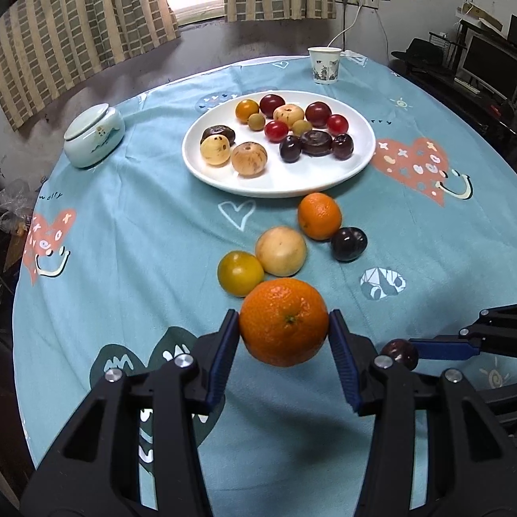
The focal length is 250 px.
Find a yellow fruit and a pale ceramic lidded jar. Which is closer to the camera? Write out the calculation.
Yellow fruit: pixel (240, 273), depth ~ 19.3 cm
Pale ceramic lidded jar: pixel (94, 135), depth ~ 29.3 cm
Compare the depths: 19.3 < 29.3
Closer to the camera: yellow fruit
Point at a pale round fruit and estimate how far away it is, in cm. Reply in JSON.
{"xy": [281, 251], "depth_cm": 20.5}
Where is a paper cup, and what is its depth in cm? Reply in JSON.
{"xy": [325, 65], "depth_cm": 39.2}
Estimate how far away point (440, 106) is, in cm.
38.1
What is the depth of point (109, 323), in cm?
19.6
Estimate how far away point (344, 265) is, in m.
0.227
